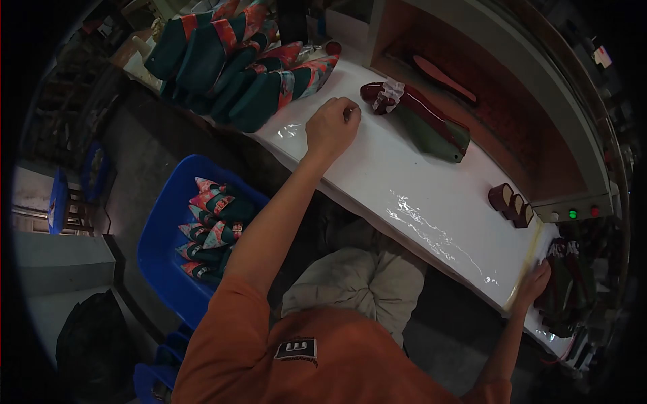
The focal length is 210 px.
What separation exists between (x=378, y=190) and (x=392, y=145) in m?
0.098

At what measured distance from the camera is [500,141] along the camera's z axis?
1.228ft

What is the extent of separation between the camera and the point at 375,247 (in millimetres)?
535

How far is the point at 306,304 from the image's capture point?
0.451m

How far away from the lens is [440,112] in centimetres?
33.0

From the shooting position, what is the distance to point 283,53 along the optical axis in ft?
1.148

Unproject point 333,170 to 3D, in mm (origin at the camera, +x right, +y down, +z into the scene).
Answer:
(4, -72, 379)

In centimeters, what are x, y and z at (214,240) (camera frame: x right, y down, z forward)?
(-41.0, 10.7, 64.1)

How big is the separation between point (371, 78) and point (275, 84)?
0.224m

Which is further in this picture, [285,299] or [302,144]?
[285,299]

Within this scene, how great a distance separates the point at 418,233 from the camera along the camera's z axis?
1.209 feet

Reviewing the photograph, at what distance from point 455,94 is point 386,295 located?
1.706ft

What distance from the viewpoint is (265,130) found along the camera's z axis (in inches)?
15.07

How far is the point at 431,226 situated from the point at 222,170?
28.82 inches

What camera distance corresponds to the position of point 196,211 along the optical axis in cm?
75.0

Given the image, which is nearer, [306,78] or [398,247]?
[306,78]

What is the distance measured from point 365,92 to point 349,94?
0.058m

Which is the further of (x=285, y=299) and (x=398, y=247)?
(x=285, y=299)

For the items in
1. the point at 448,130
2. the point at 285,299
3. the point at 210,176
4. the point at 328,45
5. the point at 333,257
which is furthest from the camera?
the point at 210,176

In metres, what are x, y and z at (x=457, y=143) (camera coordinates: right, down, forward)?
(0.252, -0.131, 0.343)

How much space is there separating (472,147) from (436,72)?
201 millimetres

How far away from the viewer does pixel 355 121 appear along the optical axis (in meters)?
0.339

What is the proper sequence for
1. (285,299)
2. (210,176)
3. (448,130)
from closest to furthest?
(448,130) → (285,299) → (210,176)
